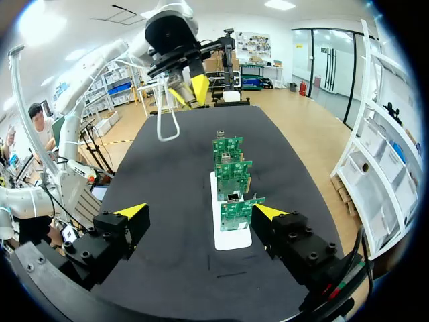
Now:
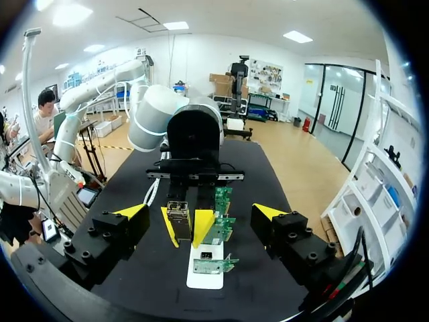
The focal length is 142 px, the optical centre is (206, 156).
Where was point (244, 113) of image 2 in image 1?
[239, 84]
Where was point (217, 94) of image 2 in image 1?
[208, 70]
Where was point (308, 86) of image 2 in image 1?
[299, 51]
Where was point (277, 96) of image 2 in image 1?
[269, 64]
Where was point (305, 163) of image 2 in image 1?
[307, 125]
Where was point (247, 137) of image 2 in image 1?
[246, 105]
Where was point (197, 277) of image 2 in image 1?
[225, 237]
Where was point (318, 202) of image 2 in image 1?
[326, 162]
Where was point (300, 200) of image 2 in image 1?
[308, 162]
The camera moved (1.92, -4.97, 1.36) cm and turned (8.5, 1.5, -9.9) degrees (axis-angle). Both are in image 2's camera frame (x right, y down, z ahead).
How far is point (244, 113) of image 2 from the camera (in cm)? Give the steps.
In image 1: (239, 84)
Lens distortion: too large to triangulate
Depth by eye: about 351.9 cm
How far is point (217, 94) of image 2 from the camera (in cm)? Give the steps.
In image 1: (208, 70)
Lens distortion: too large to triangulate
Depth by eye: about 368.0 cm
